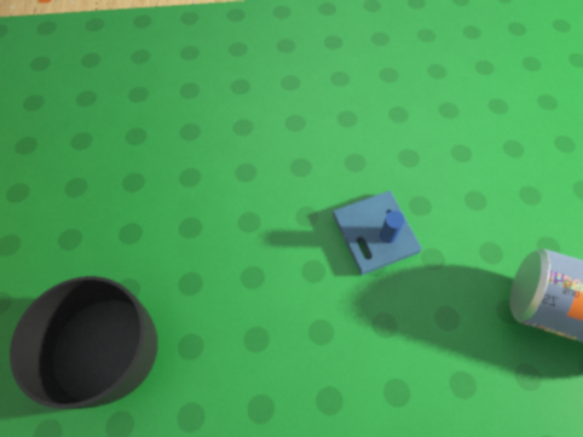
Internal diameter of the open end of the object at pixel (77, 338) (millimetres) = 94
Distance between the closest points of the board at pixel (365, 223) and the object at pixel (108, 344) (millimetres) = 187
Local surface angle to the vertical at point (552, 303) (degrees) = 50
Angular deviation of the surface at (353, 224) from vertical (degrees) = 90
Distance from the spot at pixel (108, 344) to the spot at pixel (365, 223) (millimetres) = 256
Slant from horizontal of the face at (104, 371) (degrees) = 0
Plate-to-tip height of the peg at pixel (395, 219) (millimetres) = 35
